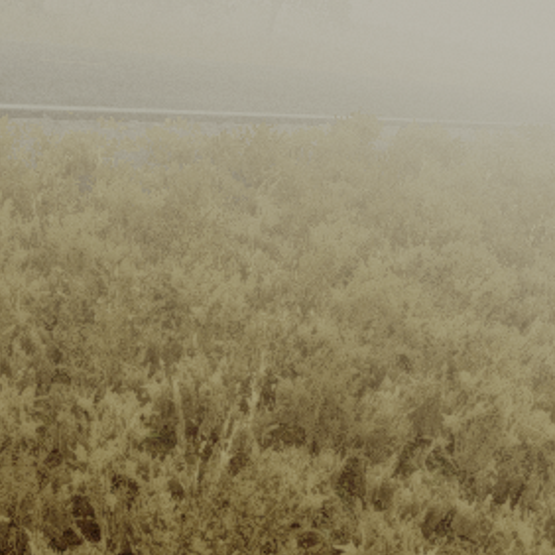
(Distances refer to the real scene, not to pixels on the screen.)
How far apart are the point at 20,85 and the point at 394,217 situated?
685cm

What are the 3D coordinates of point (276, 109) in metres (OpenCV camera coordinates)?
(-0.06, -3.35, 13.54)

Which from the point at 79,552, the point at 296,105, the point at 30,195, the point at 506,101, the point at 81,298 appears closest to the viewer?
the point at 79,552

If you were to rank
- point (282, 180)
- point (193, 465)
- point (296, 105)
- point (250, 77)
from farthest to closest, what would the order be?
point (250, 77) > point (296, 105) > point (282, 180) > point (193, 465)

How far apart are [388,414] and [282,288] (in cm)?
181

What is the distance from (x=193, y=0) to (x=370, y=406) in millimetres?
27895

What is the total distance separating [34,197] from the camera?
18.4 feet

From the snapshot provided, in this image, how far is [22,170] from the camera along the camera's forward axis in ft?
23.1

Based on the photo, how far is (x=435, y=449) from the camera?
382cm

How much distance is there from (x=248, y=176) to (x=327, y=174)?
105 centimetres

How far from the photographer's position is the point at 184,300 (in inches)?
179

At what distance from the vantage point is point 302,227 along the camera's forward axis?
22.4 feet

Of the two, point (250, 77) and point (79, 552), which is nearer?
point (79, 552)

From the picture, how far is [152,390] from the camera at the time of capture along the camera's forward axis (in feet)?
11.9

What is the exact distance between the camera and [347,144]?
984 cm

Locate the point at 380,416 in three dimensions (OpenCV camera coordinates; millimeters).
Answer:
(624, 858, 3782)

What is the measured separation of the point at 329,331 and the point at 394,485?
115 centimetres

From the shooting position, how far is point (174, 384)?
3552 millimetres

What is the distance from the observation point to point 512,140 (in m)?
14.5

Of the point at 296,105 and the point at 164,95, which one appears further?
the point at 296,105

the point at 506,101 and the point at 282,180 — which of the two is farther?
the point at 506,101
